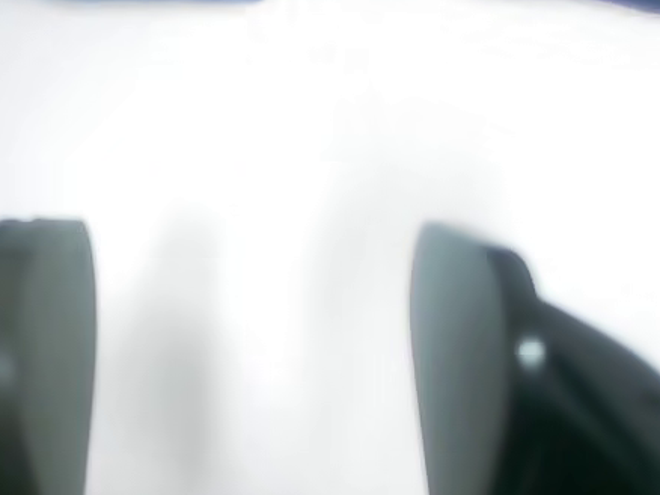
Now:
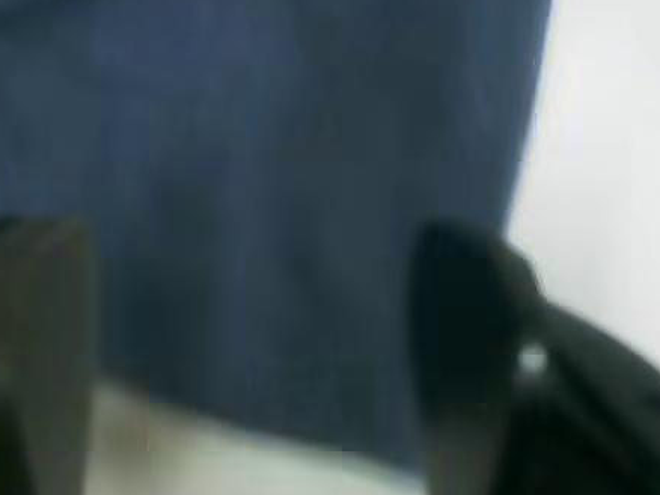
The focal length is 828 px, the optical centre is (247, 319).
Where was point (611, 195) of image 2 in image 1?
out of view
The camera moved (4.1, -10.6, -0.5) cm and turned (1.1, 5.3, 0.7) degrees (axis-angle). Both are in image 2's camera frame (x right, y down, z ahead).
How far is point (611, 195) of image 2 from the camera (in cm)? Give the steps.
Same point in image 1: out of view, so can't triangulate
Depth by eye ≈ 22.0 cm
